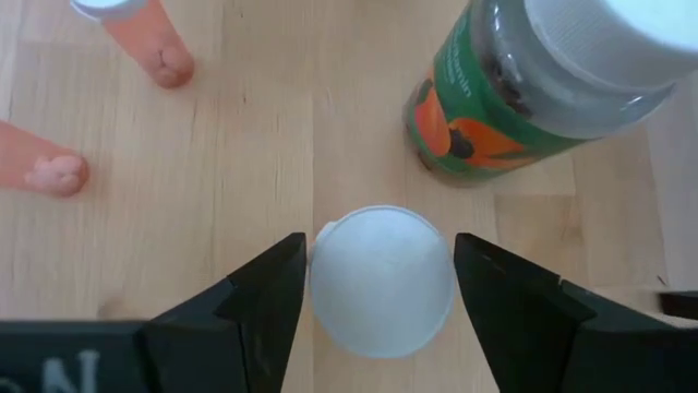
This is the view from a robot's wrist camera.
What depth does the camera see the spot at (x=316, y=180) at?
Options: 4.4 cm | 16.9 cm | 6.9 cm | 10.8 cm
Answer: 16.9 cm
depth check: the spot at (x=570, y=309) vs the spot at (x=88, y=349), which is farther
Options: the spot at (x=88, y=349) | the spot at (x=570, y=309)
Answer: the spot at (x=570, y=309)
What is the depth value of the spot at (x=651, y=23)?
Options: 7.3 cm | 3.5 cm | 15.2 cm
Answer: 7.3 cm
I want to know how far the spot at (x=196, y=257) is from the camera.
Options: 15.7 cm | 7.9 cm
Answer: 15.7 cm
